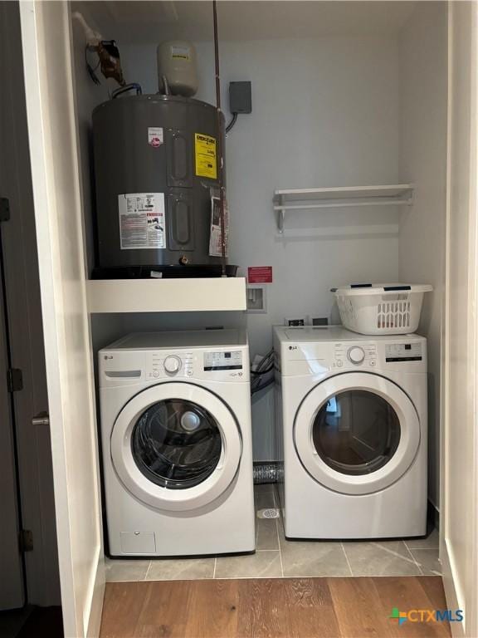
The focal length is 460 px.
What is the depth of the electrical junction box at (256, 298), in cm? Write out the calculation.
Edge pixels: (256, 285), (256, 312)
Real size ~ 15.0 cm
Size in the image = 312 - 285 = 27 px
Distance = focal length * real size / size in the image = 460 * 15.0 / 27 = 255.6 cm
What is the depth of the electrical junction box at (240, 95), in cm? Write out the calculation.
Edge pixels: (240, 80), (240, 114)
Real size ~ 17.7 cm
Size in the image = 114 - 80 = 34 px
Distance = focal length * real size / size in the image = 460 * 17.7 / 34 = 239.5 cm
